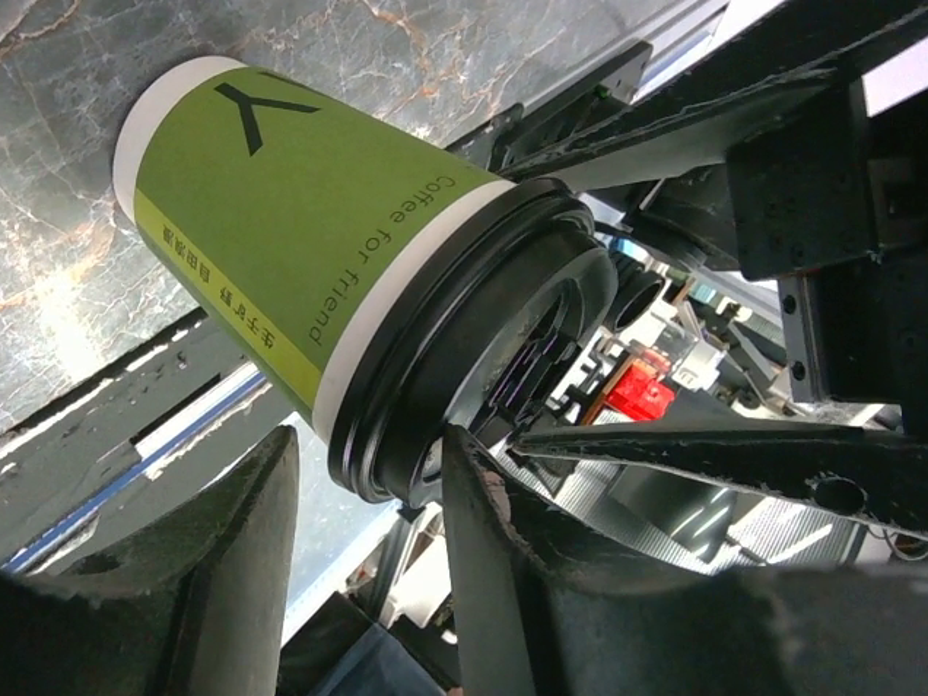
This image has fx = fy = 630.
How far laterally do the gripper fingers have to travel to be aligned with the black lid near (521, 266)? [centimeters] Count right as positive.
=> +3.1
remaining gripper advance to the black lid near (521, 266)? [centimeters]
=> 1.2
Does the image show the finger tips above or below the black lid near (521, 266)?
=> below
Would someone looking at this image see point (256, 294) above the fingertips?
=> yes
